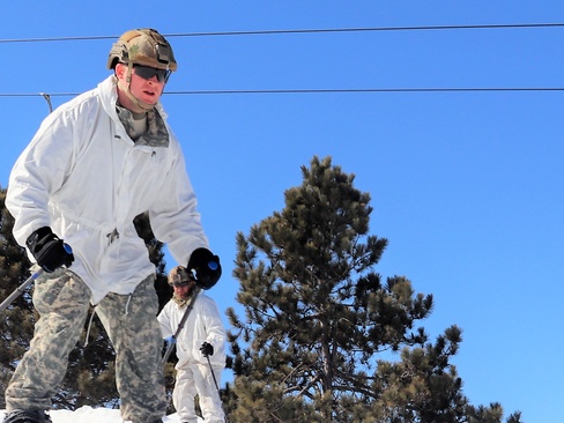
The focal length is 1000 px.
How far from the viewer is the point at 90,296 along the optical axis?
15.3 feet

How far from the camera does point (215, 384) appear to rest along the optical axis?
34.1 ft

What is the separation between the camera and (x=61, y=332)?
458 cm

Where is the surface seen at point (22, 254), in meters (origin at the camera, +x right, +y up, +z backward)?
(-5.71, -0.95, -21.72)

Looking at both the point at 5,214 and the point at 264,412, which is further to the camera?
the point at 5,214

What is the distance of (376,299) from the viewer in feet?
63.0

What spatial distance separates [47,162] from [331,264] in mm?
15348

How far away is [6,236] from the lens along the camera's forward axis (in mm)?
22091

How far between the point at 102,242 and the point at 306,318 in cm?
1511

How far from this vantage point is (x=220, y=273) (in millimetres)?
4865

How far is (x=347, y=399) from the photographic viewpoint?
18.7m

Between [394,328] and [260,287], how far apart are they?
271 cm

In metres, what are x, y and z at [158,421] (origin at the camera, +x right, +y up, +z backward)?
(-0.59, -1.01, -4.71)

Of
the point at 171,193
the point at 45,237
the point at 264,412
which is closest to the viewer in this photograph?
the point at 45,237

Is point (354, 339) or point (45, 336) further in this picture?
point (354, 339)

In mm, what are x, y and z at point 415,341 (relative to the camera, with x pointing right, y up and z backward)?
(2557, -2491, -19126)

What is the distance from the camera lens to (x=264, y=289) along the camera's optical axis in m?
19.5

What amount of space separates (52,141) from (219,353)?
6024mm

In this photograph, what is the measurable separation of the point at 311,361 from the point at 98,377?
4.46 m

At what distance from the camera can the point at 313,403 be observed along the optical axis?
1849 cm

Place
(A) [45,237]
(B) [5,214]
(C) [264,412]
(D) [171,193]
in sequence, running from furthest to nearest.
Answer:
(B) [5,214] > (C) [264,412] > (D) [171,193] > (A) [45,237]

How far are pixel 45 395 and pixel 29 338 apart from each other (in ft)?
54.4

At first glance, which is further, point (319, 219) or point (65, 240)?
point (319, 219)
